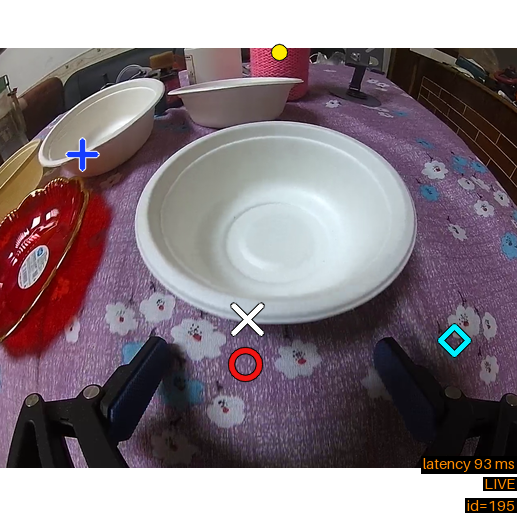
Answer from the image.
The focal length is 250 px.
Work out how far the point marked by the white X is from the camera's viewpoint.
Looks like 7.6 cm.
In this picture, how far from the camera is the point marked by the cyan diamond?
10.0 cm, roughly.
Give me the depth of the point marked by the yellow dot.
Close to 22.0 cm.
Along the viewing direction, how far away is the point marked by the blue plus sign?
The point marked by the blue plus sign sits about 15.2 cm away.
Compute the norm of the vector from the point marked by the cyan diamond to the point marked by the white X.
It's about 11.7 cm.
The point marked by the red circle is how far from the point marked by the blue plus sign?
The distance is about 19.8 cm.
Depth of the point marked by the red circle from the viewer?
Its depth is about 10.6 cm.
